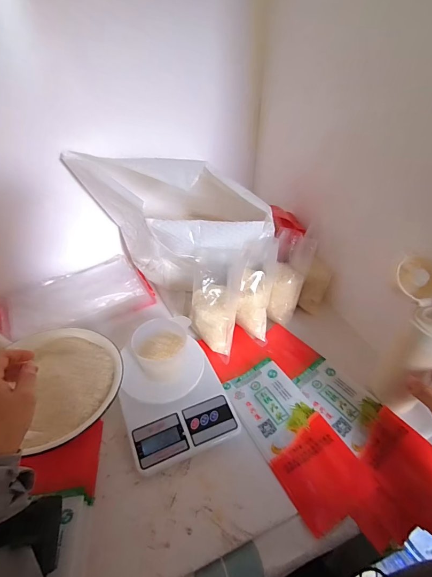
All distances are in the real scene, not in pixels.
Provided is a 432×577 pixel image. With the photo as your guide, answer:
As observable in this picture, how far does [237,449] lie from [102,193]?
482mm

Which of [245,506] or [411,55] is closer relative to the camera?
[245,506]

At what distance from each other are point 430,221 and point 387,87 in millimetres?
240

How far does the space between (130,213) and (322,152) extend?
398 mm

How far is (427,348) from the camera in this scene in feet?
1.31

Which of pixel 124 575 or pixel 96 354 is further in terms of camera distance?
pixel 96 354

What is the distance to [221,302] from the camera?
0.55 metres

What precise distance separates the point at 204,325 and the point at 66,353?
0.726 ft

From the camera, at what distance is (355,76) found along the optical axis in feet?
1.92

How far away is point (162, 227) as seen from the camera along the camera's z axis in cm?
56.2

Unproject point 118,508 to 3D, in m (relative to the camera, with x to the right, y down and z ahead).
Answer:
(-0.122, 0.274, 0.397)

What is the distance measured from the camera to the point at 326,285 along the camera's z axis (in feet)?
2.10

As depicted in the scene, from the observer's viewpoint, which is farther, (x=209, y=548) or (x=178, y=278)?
(x=178, y=278)

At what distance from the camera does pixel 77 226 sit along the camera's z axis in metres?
0.87

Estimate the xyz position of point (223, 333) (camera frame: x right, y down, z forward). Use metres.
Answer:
(0.013, 0.079, 0.559)

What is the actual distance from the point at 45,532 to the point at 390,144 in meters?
0.71

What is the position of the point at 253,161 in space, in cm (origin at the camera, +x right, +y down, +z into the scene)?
(9.2, -30.6, 79.5)

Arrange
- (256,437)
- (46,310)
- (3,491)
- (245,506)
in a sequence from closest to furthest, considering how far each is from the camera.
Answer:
1. (3,491)
2. (245,506)
3. (256,437)
4. (46,310)

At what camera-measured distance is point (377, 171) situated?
55.9 cm

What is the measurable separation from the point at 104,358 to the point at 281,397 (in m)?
0.28

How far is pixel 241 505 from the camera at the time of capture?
1.329 feet

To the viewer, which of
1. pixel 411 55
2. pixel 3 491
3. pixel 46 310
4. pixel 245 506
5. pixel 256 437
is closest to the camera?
pixel 3 491

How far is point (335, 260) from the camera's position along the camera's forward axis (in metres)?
0.63
